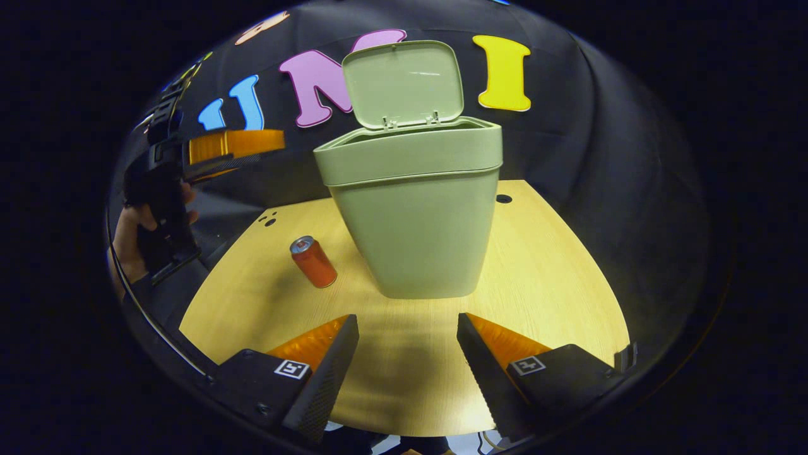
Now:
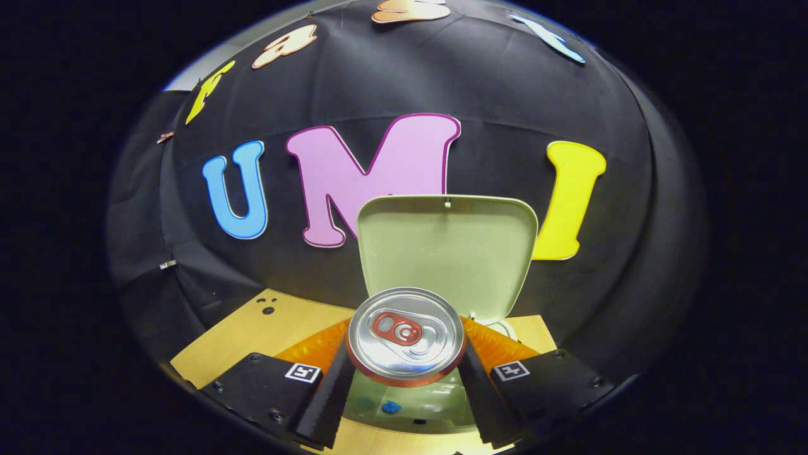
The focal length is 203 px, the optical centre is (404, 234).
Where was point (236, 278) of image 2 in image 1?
[238, 209]
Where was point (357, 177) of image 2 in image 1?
[337, 71]
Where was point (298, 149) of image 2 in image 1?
[288, 67]
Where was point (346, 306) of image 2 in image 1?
hidden
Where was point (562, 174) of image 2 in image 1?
[490, 52]
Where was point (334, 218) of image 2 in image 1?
[321, 100]
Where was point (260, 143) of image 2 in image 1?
[255, 75]
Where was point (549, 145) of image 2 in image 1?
[474, 37]
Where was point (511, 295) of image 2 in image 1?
[459, 94]
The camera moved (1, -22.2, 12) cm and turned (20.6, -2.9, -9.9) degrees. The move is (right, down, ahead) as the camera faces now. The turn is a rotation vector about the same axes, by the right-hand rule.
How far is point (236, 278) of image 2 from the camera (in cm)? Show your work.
Match in image 1: (238, 209)
Lens distortion: too large to triangulate
Depth ≈ 68.4 cm
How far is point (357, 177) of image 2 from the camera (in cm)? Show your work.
Match in image 1: (337, 71)
Lens distortion: too large to triangulate
Depth ≈ 36.3 cm
